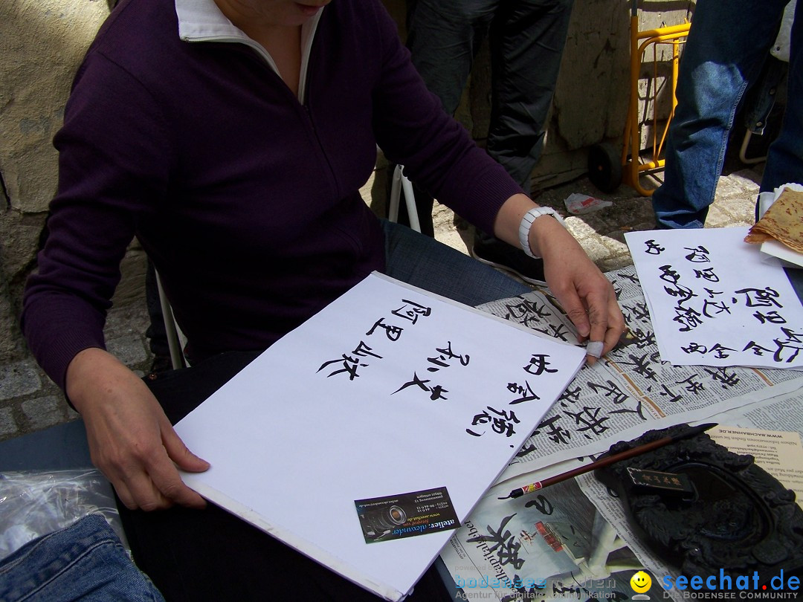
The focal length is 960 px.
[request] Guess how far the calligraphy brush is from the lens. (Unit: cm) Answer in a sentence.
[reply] The depth of the calligraphy brush is 84.7 cm.
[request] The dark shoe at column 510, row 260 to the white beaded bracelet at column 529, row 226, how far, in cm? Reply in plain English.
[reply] Straight-line distance, the dark shoe at column 510, row 260 to the white beaded bracelet at column 529, row 226: 98.0 cm.
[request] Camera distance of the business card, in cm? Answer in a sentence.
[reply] Looking through the camera, the business card is about 81.9 cm away.
